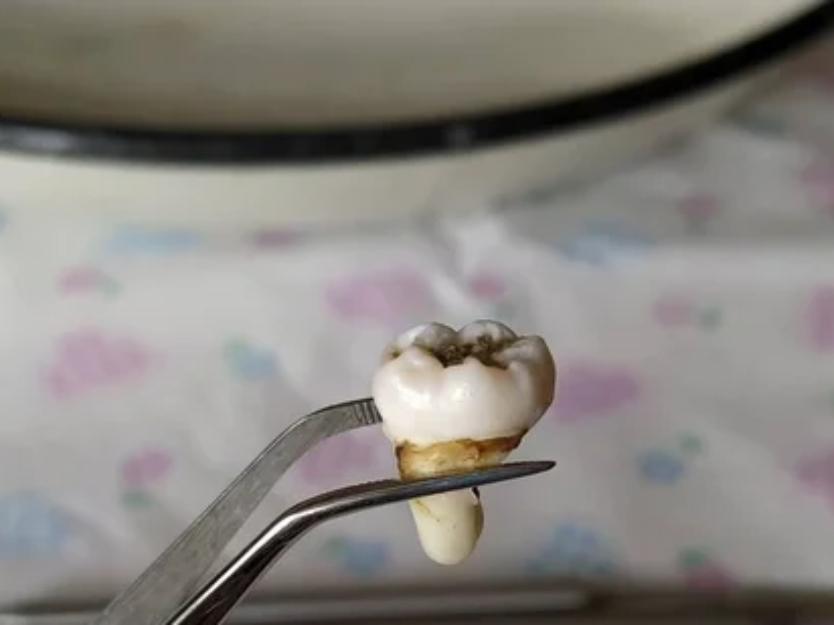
The tooth crown is at a depth of 11.7 centimetres.
Between the surface at (385,607) and the surface at (478,359), the one more in the foreground is the surface at (478,359).
The tooth crown at (462,383) and the surface at (478,359) sit about 0.3 centimetres from each other.
